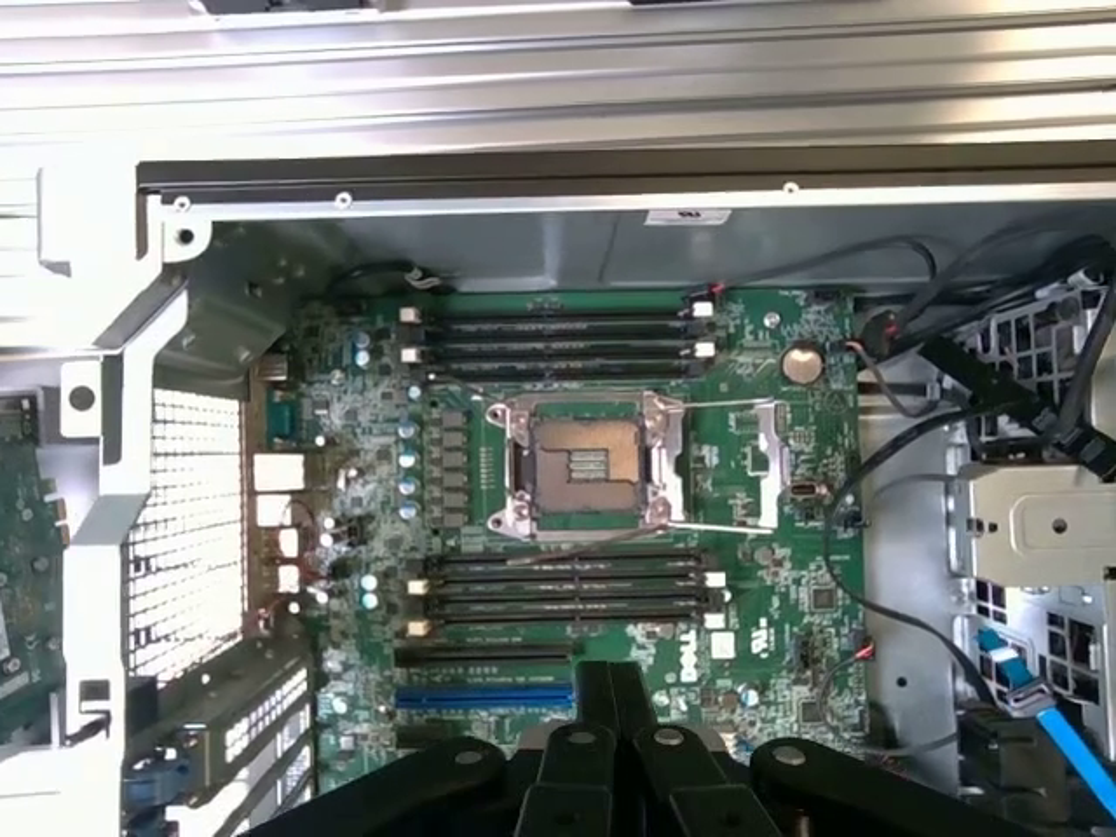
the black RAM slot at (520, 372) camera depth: 14 inches.
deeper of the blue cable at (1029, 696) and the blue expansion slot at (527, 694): The blue expansion slot.
